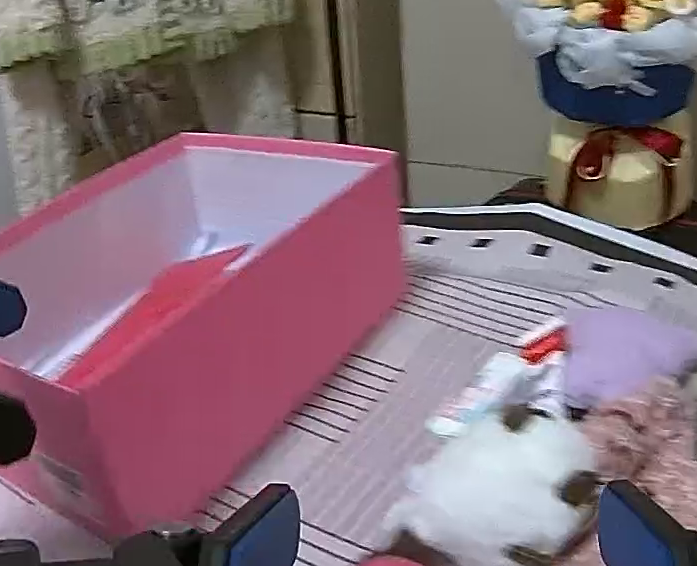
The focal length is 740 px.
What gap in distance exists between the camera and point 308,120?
150.6cm

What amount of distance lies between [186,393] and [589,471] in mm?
191

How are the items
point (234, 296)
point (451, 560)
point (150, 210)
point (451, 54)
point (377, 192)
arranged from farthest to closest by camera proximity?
point (451, 54) > point (150, 210) > point (377, 192) > point (234, 296) > point (451, 560)

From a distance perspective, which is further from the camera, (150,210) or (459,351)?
(150,210)

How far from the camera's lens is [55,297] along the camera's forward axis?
514 millimetres

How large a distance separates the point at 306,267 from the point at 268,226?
0.571 ft

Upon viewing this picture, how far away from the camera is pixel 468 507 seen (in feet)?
0.989

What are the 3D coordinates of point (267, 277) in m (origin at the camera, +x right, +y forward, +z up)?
(-0.043, 0.393, 0.003)

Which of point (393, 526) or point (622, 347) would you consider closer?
point (393, 526)

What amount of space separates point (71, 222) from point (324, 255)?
205mm

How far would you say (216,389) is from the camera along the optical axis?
0.373 metres

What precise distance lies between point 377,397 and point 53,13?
2.889 feet

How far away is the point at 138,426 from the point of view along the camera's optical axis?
32.8 centimetres

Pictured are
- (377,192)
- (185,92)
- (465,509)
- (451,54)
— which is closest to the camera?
(465,509)

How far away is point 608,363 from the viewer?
1.309ft

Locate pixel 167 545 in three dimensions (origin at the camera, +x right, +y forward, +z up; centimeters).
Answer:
(-2.6, 9.6, -3.5)

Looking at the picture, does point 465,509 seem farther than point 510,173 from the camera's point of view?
No

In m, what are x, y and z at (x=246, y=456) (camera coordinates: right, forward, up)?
(-0.058, 0.406, -0.096)

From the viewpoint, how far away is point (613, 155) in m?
0.866

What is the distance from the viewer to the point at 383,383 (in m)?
0.465

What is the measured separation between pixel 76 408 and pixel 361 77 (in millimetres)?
1195

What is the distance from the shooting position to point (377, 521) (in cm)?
36.4

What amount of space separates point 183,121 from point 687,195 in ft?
3.625
